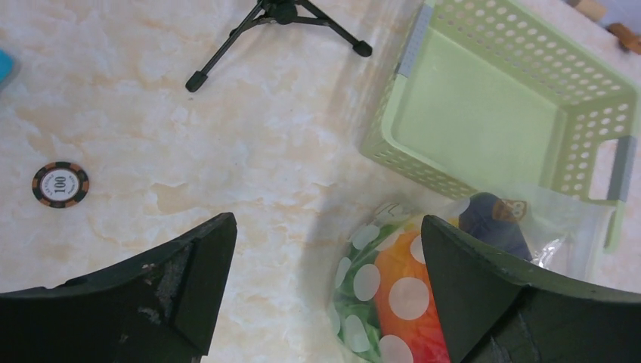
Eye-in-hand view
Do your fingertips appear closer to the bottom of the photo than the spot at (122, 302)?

no

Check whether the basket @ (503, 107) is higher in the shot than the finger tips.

yes

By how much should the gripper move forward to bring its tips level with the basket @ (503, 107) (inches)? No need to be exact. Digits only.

11

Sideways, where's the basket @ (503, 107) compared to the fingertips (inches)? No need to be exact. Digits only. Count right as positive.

+9

